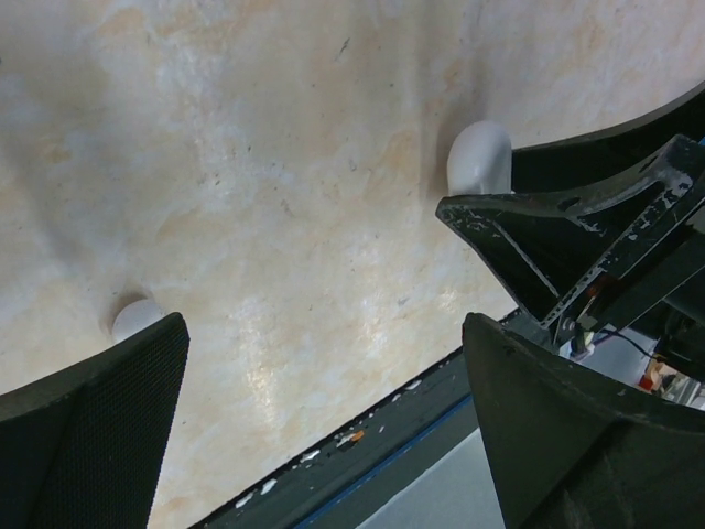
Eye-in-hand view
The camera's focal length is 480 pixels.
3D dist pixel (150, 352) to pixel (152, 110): 8.6 cm.
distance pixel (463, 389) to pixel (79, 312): 32.1 cm.
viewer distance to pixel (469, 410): 42.5 cm.
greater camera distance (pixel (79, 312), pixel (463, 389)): Pixel (463, 389).
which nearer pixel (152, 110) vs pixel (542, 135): Pixel (152, 110).
